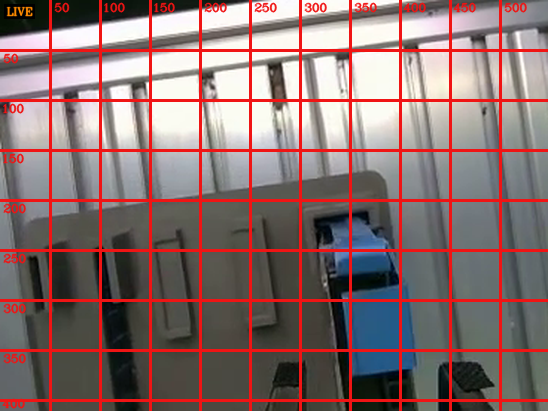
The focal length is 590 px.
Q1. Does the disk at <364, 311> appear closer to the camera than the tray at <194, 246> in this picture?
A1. yep

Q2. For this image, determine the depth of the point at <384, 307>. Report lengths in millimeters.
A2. 183

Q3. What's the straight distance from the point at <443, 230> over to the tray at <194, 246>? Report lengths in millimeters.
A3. 143

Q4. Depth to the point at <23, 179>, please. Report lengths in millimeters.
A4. 357

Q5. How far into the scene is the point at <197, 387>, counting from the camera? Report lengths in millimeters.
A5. 347

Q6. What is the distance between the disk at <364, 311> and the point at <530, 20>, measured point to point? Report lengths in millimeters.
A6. 231

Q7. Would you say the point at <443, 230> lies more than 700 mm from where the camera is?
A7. nope

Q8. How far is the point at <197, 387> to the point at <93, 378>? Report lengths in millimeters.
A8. 59

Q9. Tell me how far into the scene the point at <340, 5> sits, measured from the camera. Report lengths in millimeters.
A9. 332

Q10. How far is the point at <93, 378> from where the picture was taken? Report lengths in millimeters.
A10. 353

